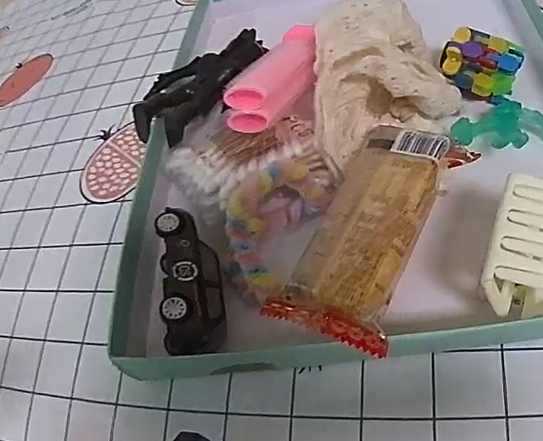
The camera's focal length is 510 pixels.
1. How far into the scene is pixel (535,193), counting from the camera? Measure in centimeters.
17.2 cm
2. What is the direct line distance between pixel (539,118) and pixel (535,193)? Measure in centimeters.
8.3 cm
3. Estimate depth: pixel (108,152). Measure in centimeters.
32.9 cm
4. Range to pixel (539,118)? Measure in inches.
9.2 in
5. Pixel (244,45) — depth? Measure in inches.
12.1 in
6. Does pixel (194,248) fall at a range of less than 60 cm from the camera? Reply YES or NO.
YES
